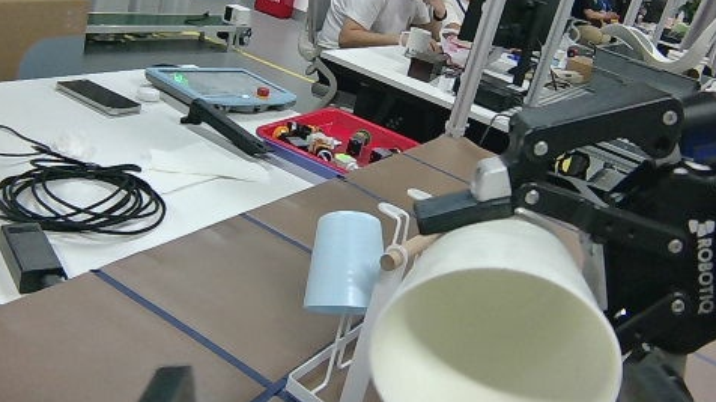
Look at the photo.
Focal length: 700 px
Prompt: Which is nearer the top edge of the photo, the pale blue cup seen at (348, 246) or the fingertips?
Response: the pale blue cup seen at (348, 246)

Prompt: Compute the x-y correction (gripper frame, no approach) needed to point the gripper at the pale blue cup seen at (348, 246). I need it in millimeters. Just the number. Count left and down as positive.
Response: (+26, +95)

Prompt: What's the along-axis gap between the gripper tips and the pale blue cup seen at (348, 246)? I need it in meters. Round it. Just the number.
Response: 0.44

